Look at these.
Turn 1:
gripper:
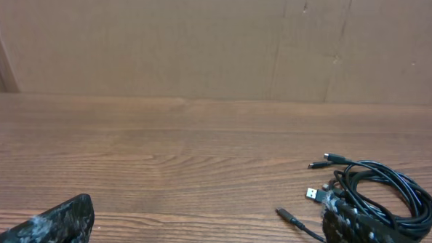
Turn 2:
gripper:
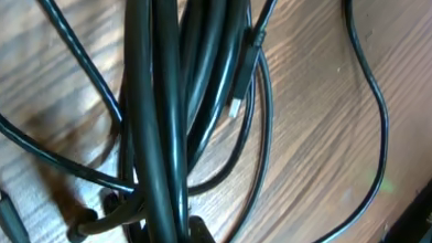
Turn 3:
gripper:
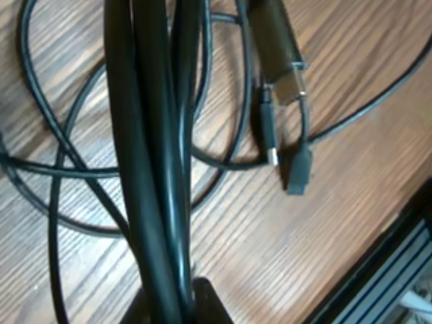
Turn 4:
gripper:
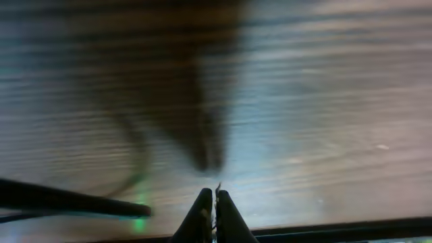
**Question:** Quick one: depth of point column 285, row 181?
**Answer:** Roughly 11.1 centimeters.

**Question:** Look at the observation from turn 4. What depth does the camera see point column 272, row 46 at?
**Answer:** Roughly 4.8 centimeters.

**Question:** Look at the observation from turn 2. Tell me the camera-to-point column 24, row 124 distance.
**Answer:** Roughly 14.0 centimeters.

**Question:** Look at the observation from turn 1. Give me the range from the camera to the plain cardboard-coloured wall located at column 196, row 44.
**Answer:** Roughly 56.6 centimeters.

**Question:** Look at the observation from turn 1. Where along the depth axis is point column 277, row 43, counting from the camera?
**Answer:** Roughly 56.6 centimeters.

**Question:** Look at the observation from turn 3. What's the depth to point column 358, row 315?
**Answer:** Roughly 37.5 centimeters.

